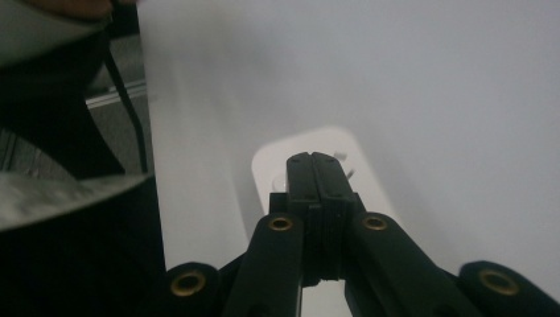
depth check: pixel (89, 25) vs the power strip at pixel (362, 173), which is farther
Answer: Pixel (89, 25)
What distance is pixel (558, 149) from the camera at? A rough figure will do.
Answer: Roughly 8 in
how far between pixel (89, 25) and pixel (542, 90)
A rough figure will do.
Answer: Roughly 15 in
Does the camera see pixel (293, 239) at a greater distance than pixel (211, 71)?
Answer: Nope
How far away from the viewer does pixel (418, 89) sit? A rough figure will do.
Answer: Roughly 9 in
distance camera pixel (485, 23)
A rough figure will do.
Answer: Roughly 11 in
